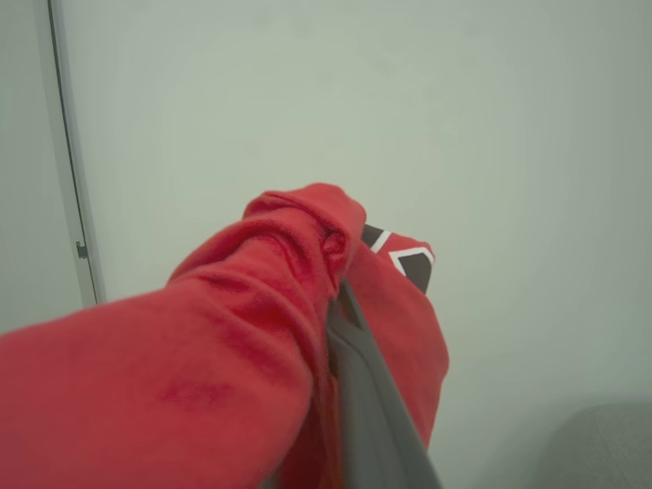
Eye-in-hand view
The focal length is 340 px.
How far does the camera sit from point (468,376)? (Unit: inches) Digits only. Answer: 20.9
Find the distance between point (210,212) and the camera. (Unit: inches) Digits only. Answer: 24.2
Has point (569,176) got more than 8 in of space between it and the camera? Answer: yes
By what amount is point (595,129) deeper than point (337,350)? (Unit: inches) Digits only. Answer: 13.3
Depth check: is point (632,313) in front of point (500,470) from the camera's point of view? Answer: yes
